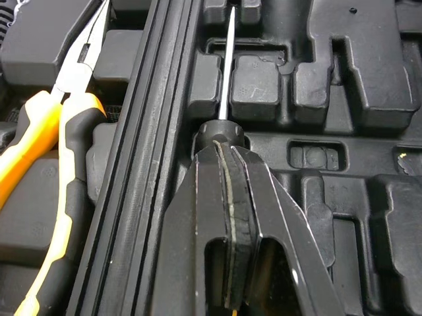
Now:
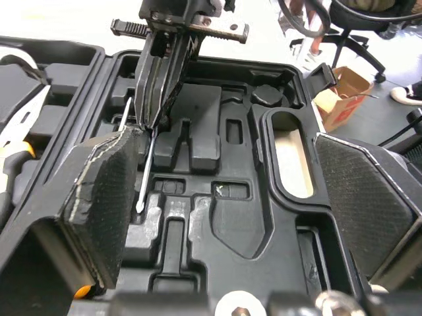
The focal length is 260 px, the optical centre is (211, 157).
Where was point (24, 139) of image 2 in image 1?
[88, 90]
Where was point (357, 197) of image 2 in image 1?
on the gripper
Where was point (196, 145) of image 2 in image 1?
[367, 83]
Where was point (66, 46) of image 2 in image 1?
out of view
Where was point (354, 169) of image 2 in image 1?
out of view
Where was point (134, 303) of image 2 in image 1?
on the gripper
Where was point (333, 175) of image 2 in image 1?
out of view
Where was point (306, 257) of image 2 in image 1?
out of view
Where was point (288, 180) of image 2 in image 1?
out of view
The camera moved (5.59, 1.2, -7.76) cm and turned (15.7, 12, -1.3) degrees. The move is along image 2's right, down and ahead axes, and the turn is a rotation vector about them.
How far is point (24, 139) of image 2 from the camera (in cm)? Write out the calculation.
Same point in image 1: (88, 90)
Lens distortion: small
With the camera's turn undone = (88, 90) rotated by (-15.7, -12, 1.3) degrees = (20, 155)
Shift in y = 155 - 139 = 16 px
Pixels from centre = 155 - 157 = -2 px
Depth = (focal length * move down - pixels from centre * move ahead) / shift = (260 * 1.2 - (-2) * (-7.76)) / 16 = (312 - 15.52) / 16 = 296.48 / 16 = 18.5 cm
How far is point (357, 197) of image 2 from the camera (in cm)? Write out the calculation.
Same point in image 1: it moves with the camera, so can't triangulate
Depth by eye ≈ 7.5 cm
